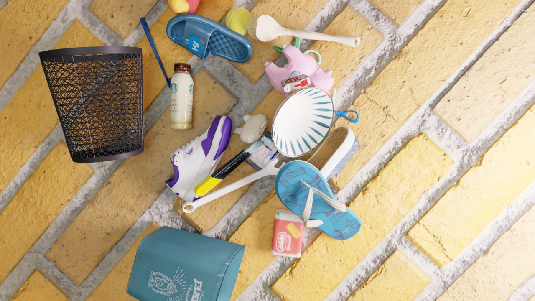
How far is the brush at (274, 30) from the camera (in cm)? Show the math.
Opposite edges: (248, 21), (356, 46)
Real size across the view ~ 26.3 cm
Apparent size = sqrt((356 - 248)**2 + (46 - 21)**2) = 111 px
Focal length ~ 380 px
Distance from the camera = focal length * real size / apparent size = 380 * 26.3 / 111 = 90.0 cm
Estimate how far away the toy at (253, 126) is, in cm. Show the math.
Opposite edges: (234, 130), (265, 130)
Real size across the view ~ 7.5 cm
Apparent size = 265 - 234 = 31 px
Distance from the camera = focal length * real size / apparent size = 380 * 7.5 / 31 = 91.9 cm
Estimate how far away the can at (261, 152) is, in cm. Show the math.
Opposite edges: (270, 134), (249, 165)
Real size across the view ~ 9.4 cm
Apparent size = sqrt((270 - 249)**2 + (165 - 134)**2) = 37 px
Distance from the camera = focal length * real size / apparent size = 380 * 9.4 / 37 = 96.5 cm
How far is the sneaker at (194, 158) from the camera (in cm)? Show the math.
Opposite edges: (226, 115), (180, 197)
Real size across the view ~ 23.4 cm
Apparent size = sqrt((226 - 180)**2 + (197 - 115)**2) = 94 px
Distance from the camera = focal length * real size / apparent size = 380 * 23.4 / 94 = 94.6 cm
